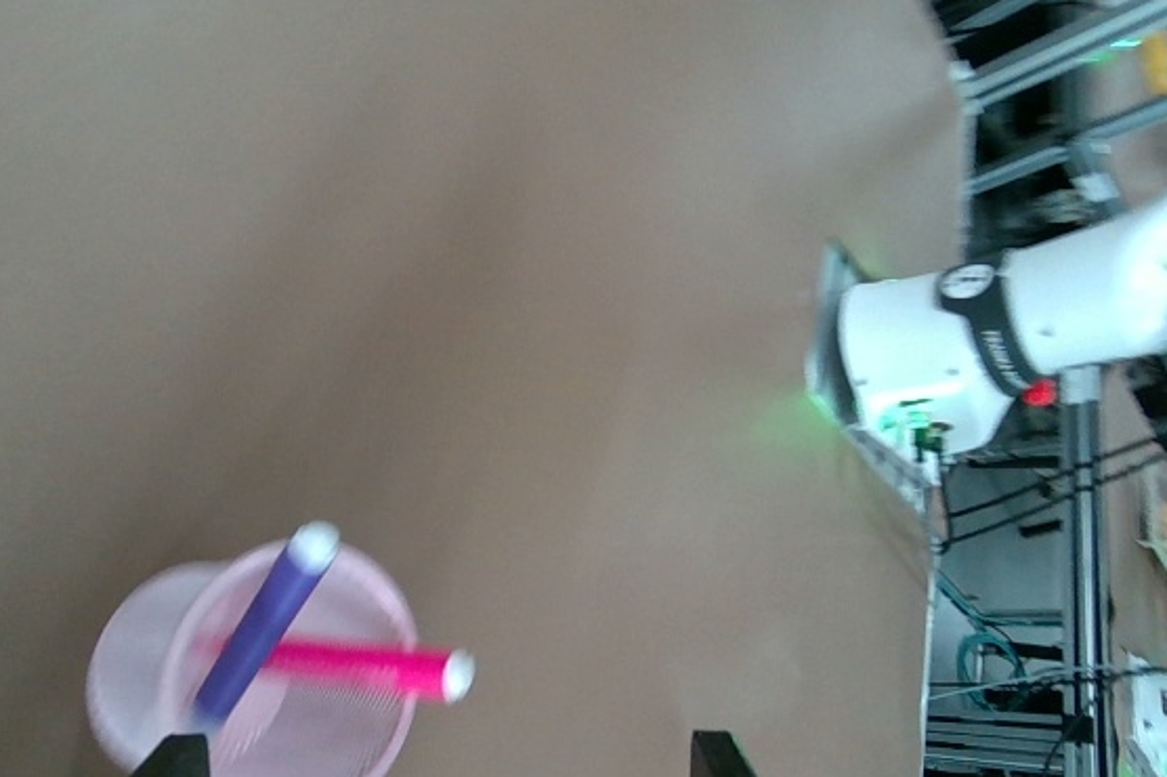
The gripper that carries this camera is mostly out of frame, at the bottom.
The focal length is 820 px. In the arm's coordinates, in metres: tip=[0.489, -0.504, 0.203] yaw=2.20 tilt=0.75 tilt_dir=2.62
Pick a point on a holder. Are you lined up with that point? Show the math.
Holder: pixel (141, 654)
Spot straight below the gripper: (230, 703)
Offset right in the picture ≈ -0.006 m
Offset up in the picture ≈ 0.013 m
Picture right, in the arm's axes = (cos(yaw), sin(yaw)) = (cos(2.20), sin(2.20)) = (-0.589, 0.808)
Picture up, in the arm's axes = (-sin(yaw), cos(yaw)) = (-0.808, -0.589)
Move = offset right * picture right + offset up * picture up = -0.006 * (-0.589, 0.808) + 0.013 * (-0.808, -0.589) = (-0.007, -0.013) m
Goal = tip + move = (0.489, -0.504) + (-0.007, -0.013) = (0.482, -0.517) m
Length of the move = sqrt((-0.007)^2 + (-0.013)^2) = 0.015 m
Lined up (within 0.02 m)? 0.015 < 0.02, so yes
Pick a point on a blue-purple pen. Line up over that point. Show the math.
Blue-purple pen: pixel (263, 628)
Spot straight below the gripper: (230, 703)
Offset right in the picture ≈ -0.002 m
Offset up in the picture ≈ 0.023 m
Picture right, in the arm's axes = (cos(yaw), sin(yaw)) = (cos(2.20), sin(2.20)) = (-0.589, 0.808)
Picture up, in the arm's axes = (-sin(yaw), cos(yaw)) = (-0.808, -0.589)
Move = offset right * picture right + offset up * picture up = -0.002 * (-0.589, 0.808) + 0.023 * (-0.808, -0.589) = (-0.017, -0.015) m
Goal = tip + move = (0.489, -0.504) + (-0.017, -0.015) = (0.472, -0.519) m
Length of the move = sqrt((-0.017)^2 + (-0.015)^2) = 0.023 m
Lined up to begin with (within 0.02 m)? 0.023 >= 0.02, so no
